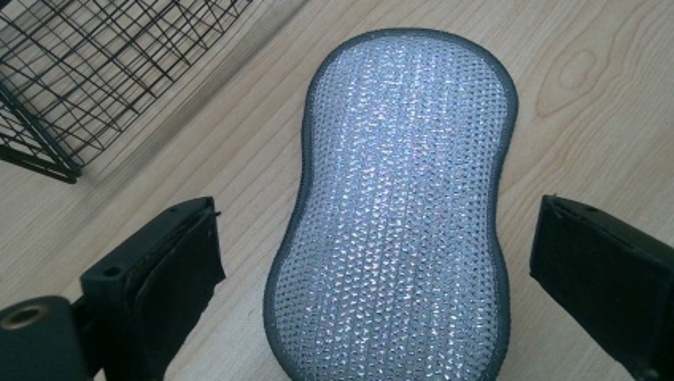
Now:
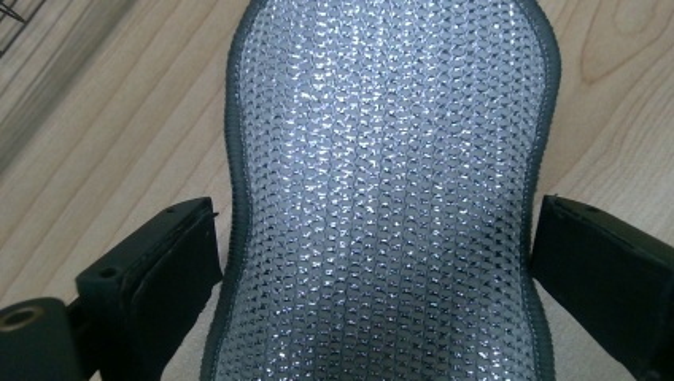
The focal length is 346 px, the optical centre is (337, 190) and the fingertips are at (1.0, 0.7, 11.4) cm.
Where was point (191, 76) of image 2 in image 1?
[282, 101]
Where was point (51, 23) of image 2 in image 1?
[201, 67]
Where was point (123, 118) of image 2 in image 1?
[235, 123]
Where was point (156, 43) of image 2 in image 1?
[262, 81]
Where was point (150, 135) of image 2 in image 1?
[250, 134]
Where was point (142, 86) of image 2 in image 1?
[250, 105]
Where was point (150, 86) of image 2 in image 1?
[255, 105]
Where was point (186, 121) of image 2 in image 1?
[275, 127]
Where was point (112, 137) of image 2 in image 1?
[226, 134]
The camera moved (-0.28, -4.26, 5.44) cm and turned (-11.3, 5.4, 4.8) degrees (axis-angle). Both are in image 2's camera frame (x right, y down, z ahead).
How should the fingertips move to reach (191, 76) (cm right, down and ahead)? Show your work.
In image 1: (282, 101)
Lens distortion: small
With the camera's turn undone = (282, 101) rotated by (11.3, -5.4, -4.8) degrees = (231, 27)
Parallax in y = 27 - 76 = -49 px
Pixels from centre = 27 - 190 = -163 px
Depth = (focal length · move down - pixels from centre · move ahead) / parallax = (346 · (-4.26) - (-163) · 5.44) / (-49) = (-1473.96 - (-886.72)) / (-49) = -587.24 / (-49) = 12.0 cm
Right of the camera = (x - centre x) · depth / focal length = (191 - 337) · 12.0 / 346 = -5.1 cm
Down from the camera = (y - centre y) · depth / focal length = (76 - 190) · 12.0 / 346 = -4.0 cm
Offset = (right, down, depth) - fingertips = (-5.1, -4.0, 12.0) - (1.0, 0.7, 11.4) = (-6.1, -4.7, 0.6) cm
If I closed now, would that point be between the fingertips? no
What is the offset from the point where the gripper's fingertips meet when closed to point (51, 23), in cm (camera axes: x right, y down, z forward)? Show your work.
In image 1: (201, 67)
Lens distortion: small
With the camera's turn undone = (201, 67) rotated by (11.3, -5.4, -4.8) degrees = (132, -9)
Parallax in x = 132 - 51 = 81 px
Pixels from centre = 132 - 337 = -205 px
Depth = (focal length · move right - pixels from centre · move ahead) / parallax = (346 · (-0.28) - (-205) · 5.44) / 81 = (-96.88 - (-1115.2)) / 81 = 1018.32 / 81 = 12.6 cm
Right of the camera = (x - centre x) · depth / focal length = (51 - 337) · 12.6 / 346 = -10.4 cm
Down from the camera = (y - centre y) · depth / focal length = (23 - 190) · 12.6 / 346 = -6.1 cm
Offset = (right, down, depth) - fingertips = (-10.4, -6.1, 12.6) - (1.0, 0.7, 11.4) = (-11.4, -6.8, 1.2) cm
If I closed now, would that point be between the fingertips? no
